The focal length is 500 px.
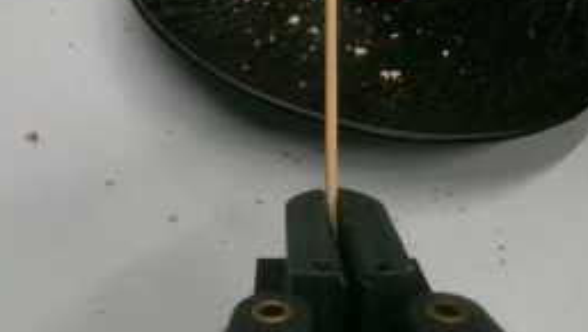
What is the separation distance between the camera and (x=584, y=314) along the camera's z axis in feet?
0.483

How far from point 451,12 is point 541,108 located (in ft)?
0.237

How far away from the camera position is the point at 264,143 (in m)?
0.173

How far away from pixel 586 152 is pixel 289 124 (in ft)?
0.377

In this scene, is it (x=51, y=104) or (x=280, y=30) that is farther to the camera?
(x=280, y=30)

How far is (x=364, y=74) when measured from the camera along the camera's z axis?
186 mm

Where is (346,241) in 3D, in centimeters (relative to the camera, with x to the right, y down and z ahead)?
(0.9, 1.3, 8.6)

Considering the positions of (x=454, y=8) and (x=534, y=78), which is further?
(x=454, y=8)

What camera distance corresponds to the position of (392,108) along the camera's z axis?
0.547 ft

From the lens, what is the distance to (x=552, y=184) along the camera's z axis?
180 millimetres

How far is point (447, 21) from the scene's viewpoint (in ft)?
0.724

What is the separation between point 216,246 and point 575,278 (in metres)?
0.112

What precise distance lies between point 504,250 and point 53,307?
0.442 feet

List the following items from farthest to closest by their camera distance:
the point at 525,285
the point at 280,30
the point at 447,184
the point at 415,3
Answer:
the point at 415,3
the point at 280,30
the point at 447,184
the point at 525,285

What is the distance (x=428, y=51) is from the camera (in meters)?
0.203

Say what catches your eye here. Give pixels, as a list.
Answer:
- thin wooden skewer (328,67)

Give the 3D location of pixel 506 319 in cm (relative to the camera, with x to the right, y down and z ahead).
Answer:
(6.2, 4.5, 14.3)

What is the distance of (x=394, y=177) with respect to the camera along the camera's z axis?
172 mm
